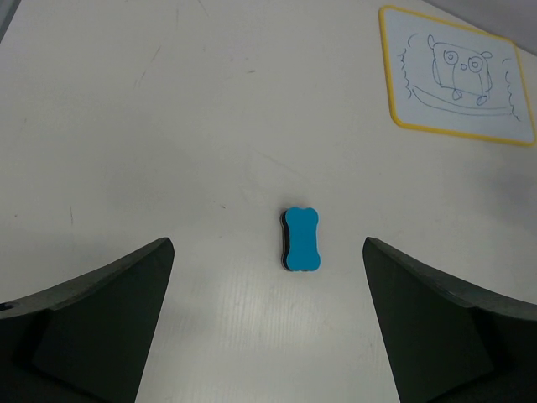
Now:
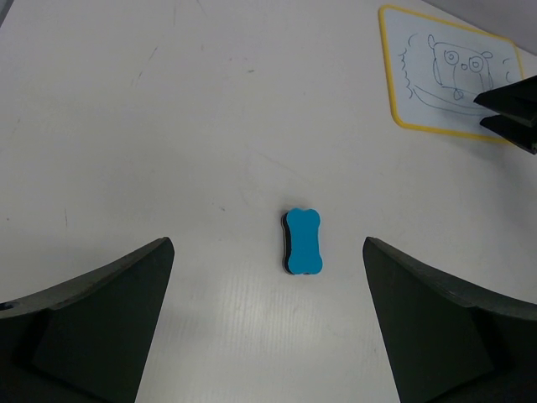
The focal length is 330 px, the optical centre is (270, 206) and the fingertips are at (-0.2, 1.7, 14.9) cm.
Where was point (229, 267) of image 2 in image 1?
[229, 263]
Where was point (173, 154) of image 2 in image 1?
[175, 153]
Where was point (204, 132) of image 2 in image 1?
[205, 131]
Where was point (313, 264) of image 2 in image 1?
[311, 261]
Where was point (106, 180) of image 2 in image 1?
[109, 179]
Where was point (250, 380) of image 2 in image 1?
[249, 373]
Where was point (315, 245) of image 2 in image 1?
[313, 243]
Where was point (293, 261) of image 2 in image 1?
[291, 258]
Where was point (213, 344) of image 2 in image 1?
[213, 338]
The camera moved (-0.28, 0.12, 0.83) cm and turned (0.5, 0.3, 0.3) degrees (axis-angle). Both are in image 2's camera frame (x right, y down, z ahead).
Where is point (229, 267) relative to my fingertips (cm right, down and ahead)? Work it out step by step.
Match in image 1: (229, 263)
Lens distortion: small
With the camera's turn undone = (229, 263) rotated by (-0.5, -0.3, -0.3) degrees = (227, 266)
Shift in x = 227 − 229 = -2 px, too small to triangulate
Depth by eye ≈ 34.6 cm
Right of the camera = (x − centre x) × depth / focal length = (229 − 270) × 34.6 / 330 = -4.3 cm
Down from the camera = (y − centre y) × depth / focal length = (267 − 206) × 34.6 / 330 = 6.4 cm
From the fingertips = (right, down, depth) − fingertips = (-4.3, 6.4, 34.6) − (-0.2, 1.7, 14.9) = (-4.1, 4.7, 19.7) cm
Is that point where the fingertips would close? no
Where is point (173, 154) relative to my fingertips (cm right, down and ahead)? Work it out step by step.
Match in image 1: (175, 153)
Lens distortion: small
With the camera's turn undone = (175, 153) rotated by (-0.5, -0.3, -0.3) degrees = (173, 156)
Shift in y = 156 − 154 = 2 px, too small to triangulate
Depth by eye ≈ 35.7 cm
Right of the camera = (x − centre x) × depth / focal length = (173 − 270) × 35.7 / 330 = -10.5 cm
Down from the camera = (y − centre y) × depth / focal length = (154 − 206) × 35.7 / 330 = -5.6 cm
From the fingertips = (right, down, depth) − fingertips = (-10.5, -5.6, 35.7) − (-0.2, 1.7, 14.9) = (-10.3, -7.3, 20.8) cm
Is that point where the fingertips would close? no
